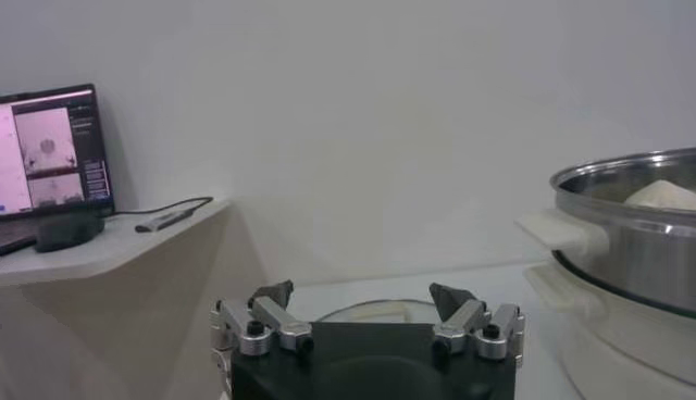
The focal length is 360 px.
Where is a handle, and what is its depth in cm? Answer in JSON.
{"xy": [569, 235], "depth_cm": 29.0}
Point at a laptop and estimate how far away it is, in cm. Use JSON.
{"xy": [54, 170], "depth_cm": 69.6}
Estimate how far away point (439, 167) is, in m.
0.667
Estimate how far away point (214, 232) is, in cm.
73.3
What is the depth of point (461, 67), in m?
0.631
